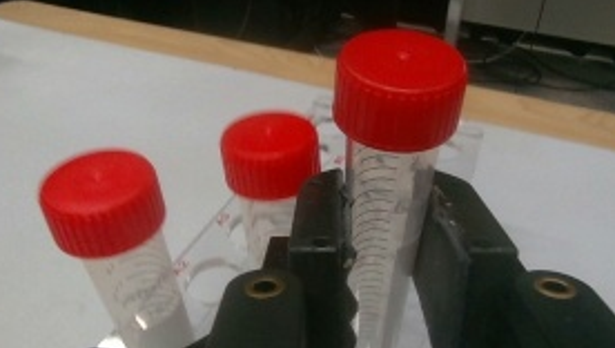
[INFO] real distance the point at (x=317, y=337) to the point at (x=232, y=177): 3.5cm.
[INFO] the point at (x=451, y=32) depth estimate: 157.2cm.
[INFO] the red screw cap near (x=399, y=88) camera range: 5.7cm.
